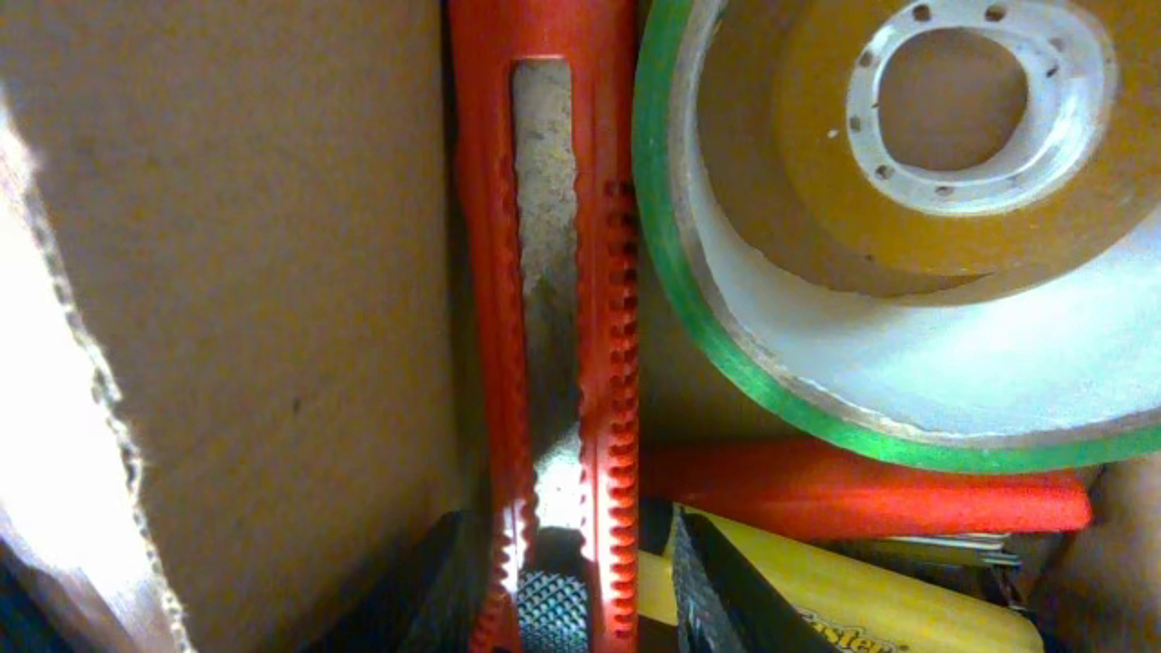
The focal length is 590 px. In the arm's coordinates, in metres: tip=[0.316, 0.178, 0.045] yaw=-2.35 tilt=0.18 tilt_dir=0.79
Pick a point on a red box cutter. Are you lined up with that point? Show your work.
Red box cutter: at (510, 33)
Going straight down, the gripper lands at: (579, 519)
Gap right in the image ≈ -0.012 m
Gap up in the image ≈ 0.074 m
Image right, in the arm's axes = (cos(yaw), sin(yaw)) = (cos(-2.35), sin(-2.35)) = (-0.703, -0.711)
Image up, in the arm's axes = (-sin(yaw), cos(yaw)) = (0.711, -0.703)
Move = gap right * image right + gap up * image up = -0.012 * (-0.703, -0.711) + 0.074 * (0.711, -0.703) = (0.061, -0.043) m
New position = tip + move = (0.316, 0.178) + (0.061, -0.043) = (0.377, 0.135) m
Length of the move = sqrt(0.061^2 + (-0.043)^2) = 0.075 m
Lined up (within 0.02 m)? 0.075 >= 0.02, so no
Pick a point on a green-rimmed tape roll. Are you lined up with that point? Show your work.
Green-rimmed tape roll: at (976, 378)
Going straight down, the gripper lands at: (579, 519)
Gap right in the image ≈ 0.062 m
Gap up in the image ≈ 0.024 m
Image right, in the arm's axes = (cos(yaw), sin(yaw)) = (cos(-2.35), sin(-2.35)) = (-0.703, -0.711)
Image up, in the arm's axes = (-sin(yaw), cos(yaw)) = (0.711, -0.703)
Move = gap right * image right + gap up * image up = 0.062 * (-0.703, -0.711) + 0.024 * (0.711, -0.703) = (-0.027, -0.061) m
New position = tip + move = (0.316, 0.178) + (-0.027, -0.061) = (0.289, 0.117) m
Length of the move = sqrt((-0.027)^2 + (-0.061)^2) = 0.067 m
Lined up (within 0.02 m)? 0.067 >= 0.02, so no
